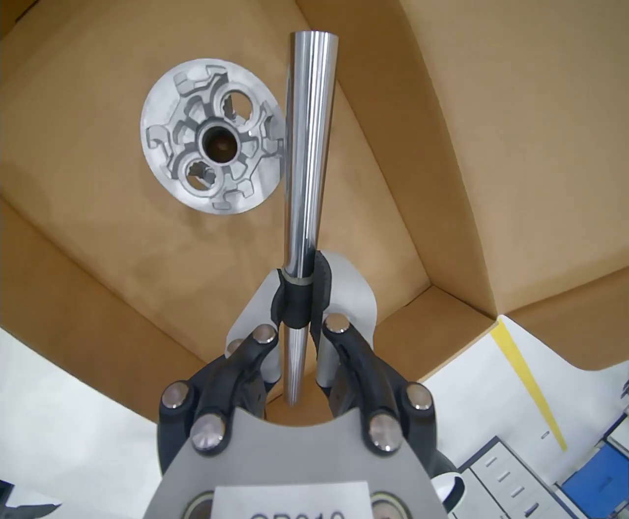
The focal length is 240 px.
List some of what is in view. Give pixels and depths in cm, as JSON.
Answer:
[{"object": "polished steel rod", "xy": [307, 147], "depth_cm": 8.3}, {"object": "round cast hub", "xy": [214, 147], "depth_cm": 9.5}]

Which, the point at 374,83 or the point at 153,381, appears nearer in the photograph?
the point at 374,83

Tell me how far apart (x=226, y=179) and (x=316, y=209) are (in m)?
0.04

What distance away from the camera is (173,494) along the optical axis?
0.160ft

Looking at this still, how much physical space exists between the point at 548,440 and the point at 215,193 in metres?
3.32

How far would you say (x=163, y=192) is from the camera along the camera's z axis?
0.14 m

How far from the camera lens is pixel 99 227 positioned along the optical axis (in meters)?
0.14

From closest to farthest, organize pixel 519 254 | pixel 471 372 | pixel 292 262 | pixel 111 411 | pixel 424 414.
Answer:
pixel 424 414
pixel 292 262
pixel 519 254
pixel 111 411
pixel 471 372

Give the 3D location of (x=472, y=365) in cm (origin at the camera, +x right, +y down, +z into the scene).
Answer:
(84.2, 55.1, 117.3)

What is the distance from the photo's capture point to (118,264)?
5.97 inches

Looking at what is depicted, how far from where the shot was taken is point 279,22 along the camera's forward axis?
127mm

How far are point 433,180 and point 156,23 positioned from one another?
174 mm

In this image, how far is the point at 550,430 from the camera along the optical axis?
1824mm

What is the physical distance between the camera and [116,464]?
0.22 metres

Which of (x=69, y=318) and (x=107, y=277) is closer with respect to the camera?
(x=69, y=318)

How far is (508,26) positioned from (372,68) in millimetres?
57

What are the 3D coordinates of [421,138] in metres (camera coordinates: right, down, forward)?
(0.057, -0.060, 0.115)

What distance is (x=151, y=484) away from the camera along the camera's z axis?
0.24m
